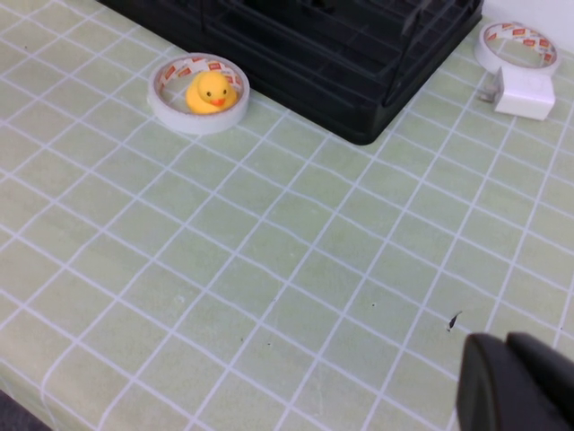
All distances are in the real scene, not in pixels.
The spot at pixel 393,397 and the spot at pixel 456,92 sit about 0.344 m from each other.
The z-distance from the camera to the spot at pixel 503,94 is 0.554 m.
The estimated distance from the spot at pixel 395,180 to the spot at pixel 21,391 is 0.344 m.
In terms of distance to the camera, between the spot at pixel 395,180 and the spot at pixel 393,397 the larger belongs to the spot at pixel 395,180.
